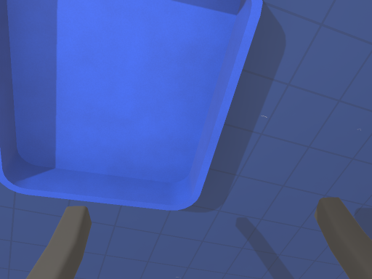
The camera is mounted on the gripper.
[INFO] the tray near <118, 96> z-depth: 220 mm.
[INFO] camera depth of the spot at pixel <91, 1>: 186 mm.
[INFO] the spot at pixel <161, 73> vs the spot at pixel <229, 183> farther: The spot at pixel <229, 183>.
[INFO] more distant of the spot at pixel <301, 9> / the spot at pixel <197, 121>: The spot at pixel <197, 121>.
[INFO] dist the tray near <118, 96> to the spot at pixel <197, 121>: 60 mm.
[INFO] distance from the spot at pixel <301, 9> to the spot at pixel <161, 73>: 97 mm.
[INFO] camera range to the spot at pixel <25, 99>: 216 mm.
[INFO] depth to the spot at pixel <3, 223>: 283 mm.
